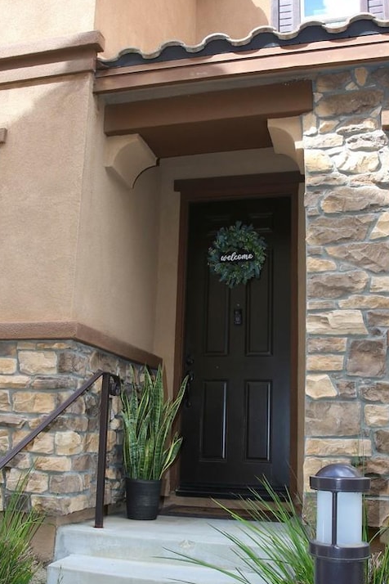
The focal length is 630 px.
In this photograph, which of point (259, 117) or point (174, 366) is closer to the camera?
point (259, 117)

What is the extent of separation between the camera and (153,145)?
485cm

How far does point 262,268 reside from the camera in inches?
213

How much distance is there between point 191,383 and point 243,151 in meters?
2.07

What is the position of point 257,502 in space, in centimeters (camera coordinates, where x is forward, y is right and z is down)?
(479, 48, 162)

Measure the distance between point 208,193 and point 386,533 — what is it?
327cm

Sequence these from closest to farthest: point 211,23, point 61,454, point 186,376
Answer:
1. point 61,454
2. point 186,376
3. point 211,23

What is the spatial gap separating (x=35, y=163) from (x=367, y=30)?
2328mm

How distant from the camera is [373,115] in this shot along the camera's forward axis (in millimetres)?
4073

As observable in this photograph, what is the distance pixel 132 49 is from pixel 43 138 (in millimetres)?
865

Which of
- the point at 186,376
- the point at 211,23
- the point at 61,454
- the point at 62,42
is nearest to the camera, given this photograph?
the point at 61,454

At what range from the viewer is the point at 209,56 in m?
4.21

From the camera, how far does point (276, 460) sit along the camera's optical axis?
5.05m

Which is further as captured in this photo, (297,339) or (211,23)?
(211,23)

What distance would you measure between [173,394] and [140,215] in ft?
5.02

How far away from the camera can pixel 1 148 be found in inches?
178

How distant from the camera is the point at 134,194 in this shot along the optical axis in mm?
5152

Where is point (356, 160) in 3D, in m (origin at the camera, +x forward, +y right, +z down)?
(4.04, 1.02, -0.83)

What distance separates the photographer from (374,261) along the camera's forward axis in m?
3.86

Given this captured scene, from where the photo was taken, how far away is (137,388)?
4.90 metres

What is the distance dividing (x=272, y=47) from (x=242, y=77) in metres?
0.26

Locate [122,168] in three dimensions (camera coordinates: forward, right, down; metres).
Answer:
(4.74, -0.54, -0.92)
